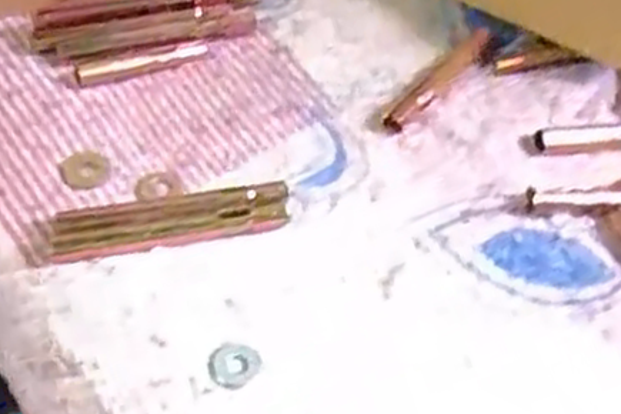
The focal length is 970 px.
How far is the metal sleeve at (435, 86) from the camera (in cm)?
48.8
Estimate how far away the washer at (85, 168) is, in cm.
45.1
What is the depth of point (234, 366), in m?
0.383
